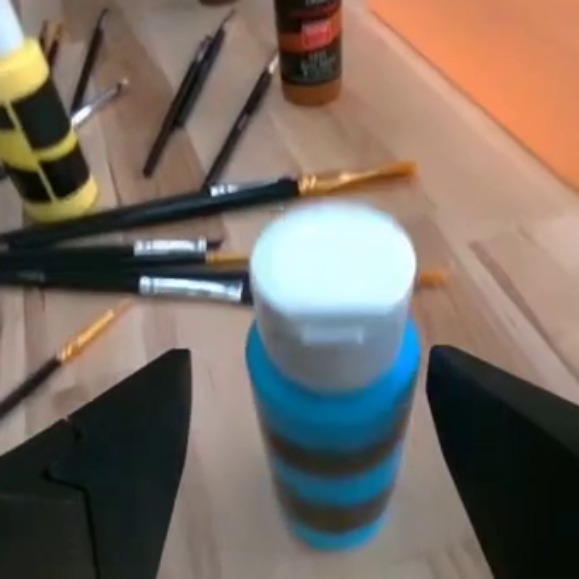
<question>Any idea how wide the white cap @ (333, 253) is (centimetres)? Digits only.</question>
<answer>2.4</answer>
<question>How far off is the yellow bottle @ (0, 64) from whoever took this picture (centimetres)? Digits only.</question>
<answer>20.2</answer>
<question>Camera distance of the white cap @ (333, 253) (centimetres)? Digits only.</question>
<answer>8.8</answer>
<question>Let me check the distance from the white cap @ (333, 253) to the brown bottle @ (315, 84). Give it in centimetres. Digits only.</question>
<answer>22.5</answer>
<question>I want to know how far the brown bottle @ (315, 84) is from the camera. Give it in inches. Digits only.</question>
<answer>11.5</answer>
